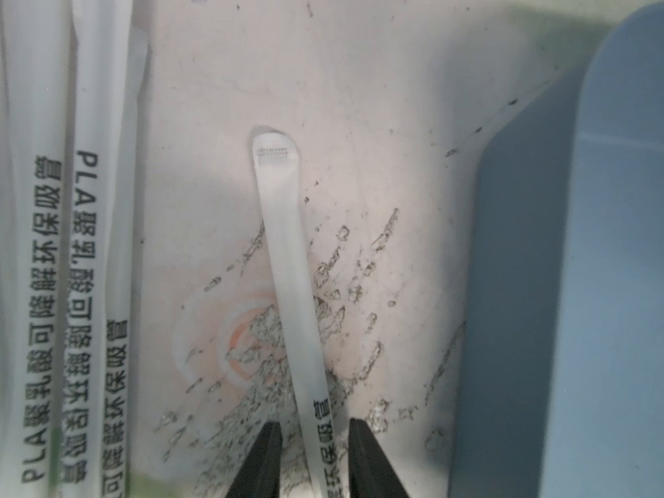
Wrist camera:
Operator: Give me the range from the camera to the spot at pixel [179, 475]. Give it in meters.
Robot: About 0.087 m from the camera.
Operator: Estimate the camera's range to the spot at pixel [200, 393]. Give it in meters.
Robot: I'd say 0.089 m.
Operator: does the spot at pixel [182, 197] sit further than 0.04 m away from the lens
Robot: Yep
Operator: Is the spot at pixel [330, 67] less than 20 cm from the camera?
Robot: Yep
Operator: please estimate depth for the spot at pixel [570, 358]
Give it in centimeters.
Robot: Estimated at 11.1 cm.
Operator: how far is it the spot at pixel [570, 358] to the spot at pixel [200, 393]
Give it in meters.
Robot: Best guess: 0.137 m.
